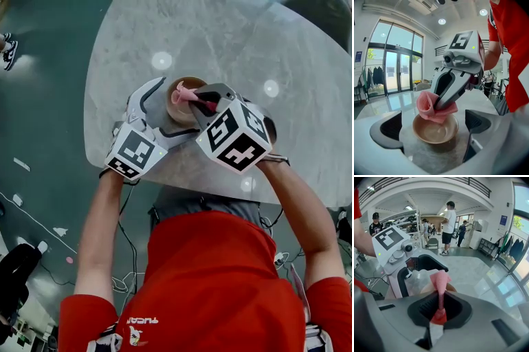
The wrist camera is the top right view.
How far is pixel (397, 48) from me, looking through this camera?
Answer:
Looks like 6.4 feet.
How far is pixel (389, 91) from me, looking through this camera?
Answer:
Looks like 6.6 feet.
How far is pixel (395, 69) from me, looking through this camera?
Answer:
Looks like 7.2 feet.
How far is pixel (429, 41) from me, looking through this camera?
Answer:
Looks like 12.6 feet.
